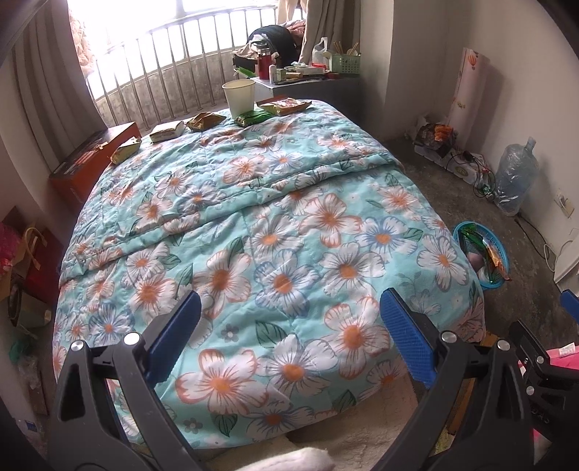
Q1. How far are the floral bed @ 275,231 and the paper cup @ 238,95 from each other?
A1. 334mm

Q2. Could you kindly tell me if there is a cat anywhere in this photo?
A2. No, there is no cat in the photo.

Q3. How far are the point at 463,336 and the point at 307,273 from each other?
A3. 228mm

Q4. How long would a straight line from the point at 131,295 to the point at 478,200 be?
A4. 1490mm

Q5. distance from the point at 435,167 to the point at 269,162?
A5. 1261mm

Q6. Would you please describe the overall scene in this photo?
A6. The photo looks down on a room with a large surface covered in floral fabric, with a few packets and a pale cup along its far edge. Behind it is a bright window with railings, and assorted household items sit around the sides of the room. Black gripper parts with blue pads are visible in the foreground.

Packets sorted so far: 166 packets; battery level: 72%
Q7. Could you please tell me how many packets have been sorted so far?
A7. So far, 166 packets have been sorted.

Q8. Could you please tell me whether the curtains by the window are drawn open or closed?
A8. The curtains are drawn open.

